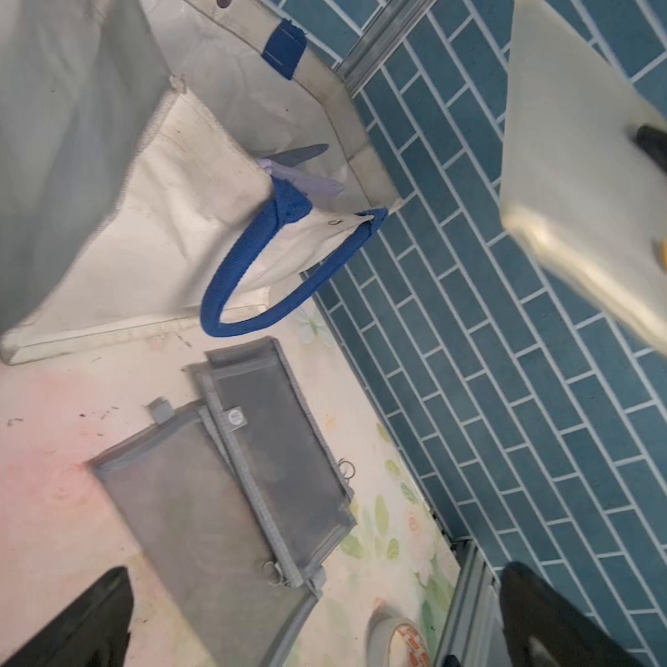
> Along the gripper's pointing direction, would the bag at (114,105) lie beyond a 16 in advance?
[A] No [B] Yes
[A] No
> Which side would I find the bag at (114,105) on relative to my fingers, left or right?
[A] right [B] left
[B] left
